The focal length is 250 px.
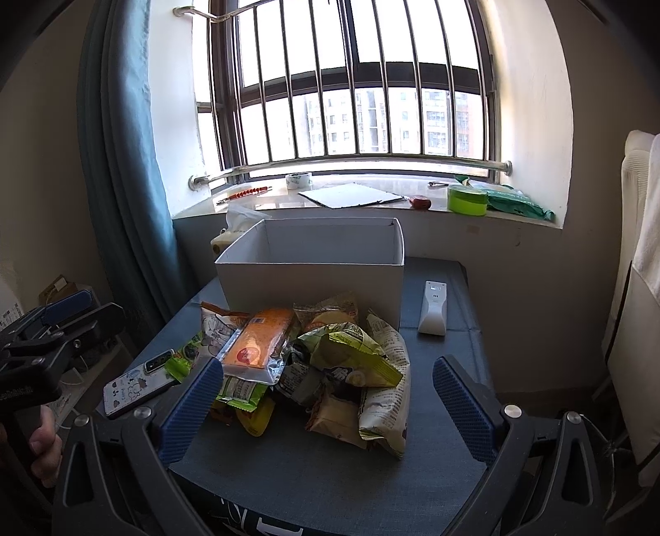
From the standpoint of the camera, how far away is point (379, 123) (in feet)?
2.67

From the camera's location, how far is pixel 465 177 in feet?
2.42

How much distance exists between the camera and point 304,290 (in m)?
0.37

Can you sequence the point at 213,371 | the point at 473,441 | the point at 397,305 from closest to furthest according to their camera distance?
1. the point at 473,441
2. the point at 213,371
3. the point at 397,305

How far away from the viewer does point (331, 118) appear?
849 mm

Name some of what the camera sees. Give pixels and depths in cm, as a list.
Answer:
- pale printed bag (385,396): 23.0 cm
- worktop (330,461): 22.2 cm

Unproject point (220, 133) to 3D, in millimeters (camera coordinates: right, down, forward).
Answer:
(-489, -713, 964)

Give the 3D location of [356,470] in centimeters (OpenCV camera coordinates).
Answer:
(3.2, 19.1, 21.0)

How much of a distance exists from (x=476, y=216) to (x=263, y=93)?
0.95 m

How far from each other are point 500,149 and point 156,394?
1307 millimetres

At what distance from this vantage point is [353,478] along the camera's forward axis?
20.3 cm

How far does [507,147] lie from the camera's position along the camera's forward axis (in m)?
0.69

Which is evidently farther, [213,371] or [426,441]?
[426,441]

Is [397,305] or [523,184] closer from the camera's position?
[397,305]

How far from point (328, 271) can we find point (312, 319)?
0.07 m

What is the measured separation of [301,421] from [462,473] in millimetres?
196

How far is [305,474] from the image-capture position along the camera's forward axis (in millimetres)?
210

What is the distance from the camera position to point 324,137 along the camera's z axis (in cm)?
89.1
